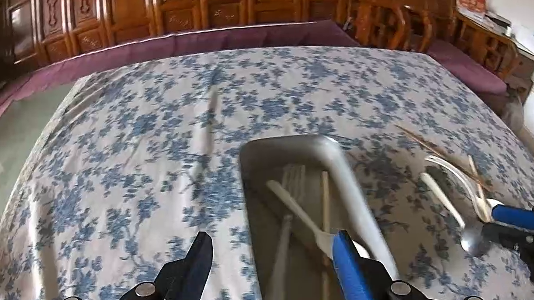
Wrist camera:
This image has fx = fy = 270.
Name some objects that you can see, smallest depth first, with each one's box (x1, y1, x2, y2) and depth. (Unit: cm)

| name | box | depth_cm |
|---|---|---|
| metal spoon with white handle | [420, 172, 490, 257] | 26.1 |
| metal spoon with white handle | [266, 180, 370, 260] | 27.3 |
| purple seat cushion | [427, 40, 507, 95] | 89.2 |

